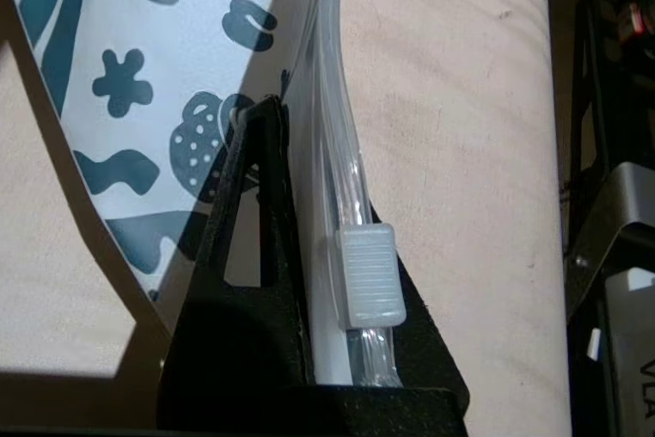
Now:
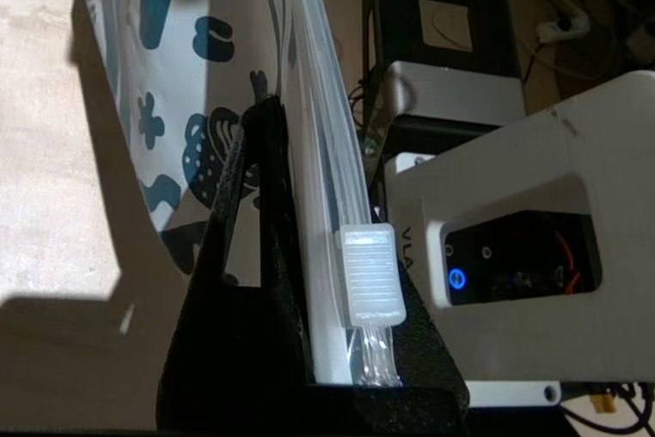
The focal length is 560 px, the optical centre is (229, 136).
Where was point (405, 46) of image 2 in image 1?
[632, 150]
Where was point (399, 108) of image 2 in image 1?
[629, 216]
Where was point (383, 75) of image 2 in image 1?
[608, 175]
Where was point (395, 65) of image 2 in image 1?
[624, 167]
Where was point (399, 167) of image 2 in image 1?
[632, 284]
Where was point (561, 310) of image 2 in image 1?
out of view
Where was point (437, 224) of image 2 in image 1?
out of view
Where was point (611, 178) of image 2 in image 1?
out of view
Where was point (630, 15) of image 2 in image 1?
out of view
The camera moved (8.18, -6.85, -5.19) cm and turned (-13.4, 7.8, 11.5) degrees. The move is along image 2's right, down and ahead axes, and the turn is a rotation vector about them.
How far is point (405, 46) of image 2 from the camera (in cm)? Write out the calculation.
Same point in image 1: (632, 150)
Lens distortion: too large to triangulate
Depth by eye ≈ 50.4 cm
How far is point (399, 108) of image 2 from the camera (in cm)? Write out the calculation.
Same point in image 1: (629, 216)
Lens distortion: too large to triangulate
Depth by eye ≈ 47.4 cm
